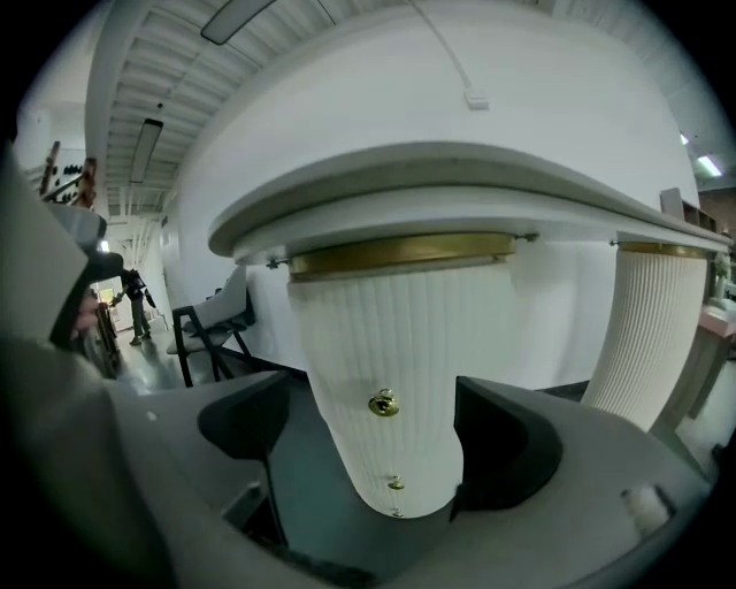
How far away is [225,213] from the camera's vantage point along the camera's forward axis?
3.24 inches

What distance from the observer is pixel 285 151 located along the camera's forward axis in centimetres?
71.1

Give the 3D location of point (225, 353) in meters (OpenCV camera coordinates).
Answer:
(-1.327, 0.582, 1.257)

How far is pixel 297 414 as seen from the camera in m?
0.715

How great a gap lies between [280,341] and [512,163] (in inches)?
45.72

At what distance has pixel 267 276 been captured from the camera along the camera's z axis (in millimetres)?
899

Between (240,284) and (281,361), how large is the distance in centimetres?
55.0

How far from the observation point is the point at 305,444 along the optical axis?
0.597 metres

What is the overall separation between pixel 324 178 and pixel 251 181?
121.4cm

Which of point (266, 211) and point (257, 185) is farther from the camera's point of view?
point (257, 185)

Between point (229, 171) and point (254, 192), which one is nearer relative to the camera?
point (254, 192)

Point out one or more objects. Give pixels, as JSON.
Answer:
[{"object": "white fluted round cabinet", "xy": [397, 335]}, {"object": "curved white tabletop", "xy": [460, 190]}]

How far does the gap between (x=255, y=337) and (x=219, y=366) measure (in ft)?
1.444

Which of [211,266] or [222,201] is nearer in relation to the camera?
[222,201]

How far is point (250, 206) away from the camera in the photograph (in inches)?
2.90

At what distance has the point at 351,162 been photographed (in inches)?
2.17

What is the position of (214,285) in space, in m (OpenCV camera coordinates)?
(-1.324, -0.038, 1.169)

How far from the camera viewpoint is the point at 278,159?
2.407ft
